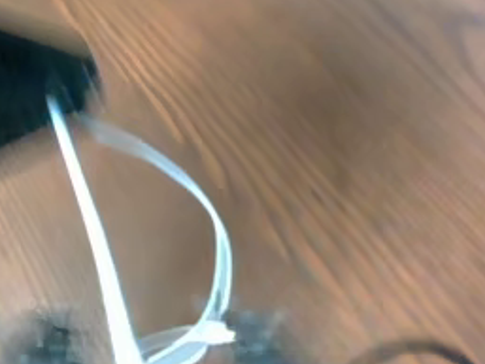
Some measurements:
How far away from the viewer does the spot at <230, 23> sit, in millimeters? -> 584
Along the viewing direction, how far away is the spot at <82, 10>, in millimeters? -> 604
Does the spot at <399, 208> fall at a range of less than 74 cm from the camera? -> yes
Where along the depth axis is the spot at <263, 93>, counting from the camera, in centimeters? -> 55.4
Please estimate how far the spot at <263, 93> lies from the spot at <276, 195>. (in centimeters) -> 9.7
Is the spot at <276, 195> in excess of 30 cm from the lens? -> yes
